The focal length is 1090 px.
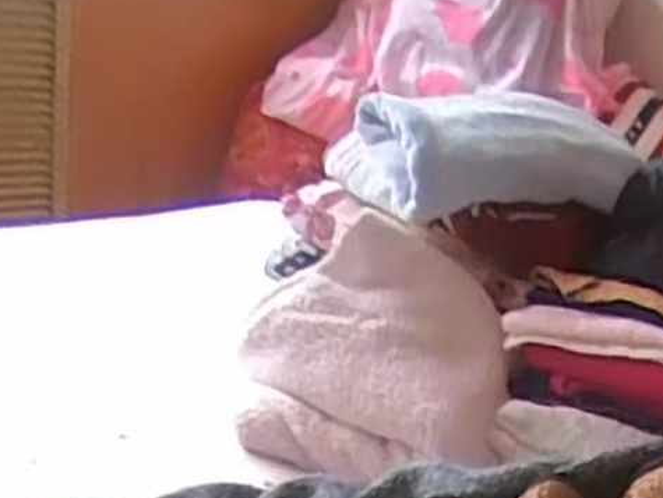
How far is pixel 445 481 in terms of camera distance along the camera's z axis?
249 mm

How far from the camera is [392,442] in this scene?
37.46 inches

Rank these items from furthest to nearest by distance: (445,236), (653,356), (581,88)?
(581,88) → (445,236) → (653,356)

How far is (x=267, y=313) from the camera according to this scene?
3.522 feet

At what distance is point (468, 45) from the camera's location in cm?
282.5

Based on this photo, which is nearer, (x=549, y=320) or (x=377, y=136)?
(x=549, y=320)

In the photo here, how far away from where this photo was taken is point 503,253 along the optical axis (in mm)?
1099

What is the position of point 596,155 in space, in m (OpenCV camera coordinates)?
(0.278, -0.098, 1.133)

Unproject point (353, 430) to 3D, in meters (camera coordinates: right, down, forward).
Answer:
(0.020, 0.163, 0.969)

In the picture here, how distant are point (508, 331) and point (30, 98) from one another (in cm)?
212.5

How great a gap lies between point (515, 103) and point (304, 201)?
0.977 ft

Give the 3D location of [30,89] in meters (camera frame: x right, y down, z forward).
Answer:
(-0.770, -0.406, 2.868)

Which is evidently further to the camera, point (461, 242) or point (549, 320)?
point (461, 242)

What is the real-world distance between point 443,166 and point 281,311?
0.21 metres

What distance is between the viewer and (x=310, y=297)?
3.539ft

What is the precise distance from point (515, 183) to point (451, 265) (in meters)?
0.10

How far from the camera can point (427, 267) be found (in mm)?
1076

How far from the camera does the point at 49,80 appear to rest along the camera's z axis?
2848mm

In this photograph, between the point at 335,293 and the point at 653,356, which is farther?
the point at 335,293

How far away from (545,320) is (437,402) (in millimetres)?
126

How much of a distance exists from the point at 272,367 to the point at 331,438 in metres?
0.10

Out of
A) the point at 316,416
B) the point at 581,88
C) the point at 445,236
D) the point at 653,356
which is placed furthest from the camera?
the point at 581,88

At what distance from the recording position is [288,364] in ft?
3.38
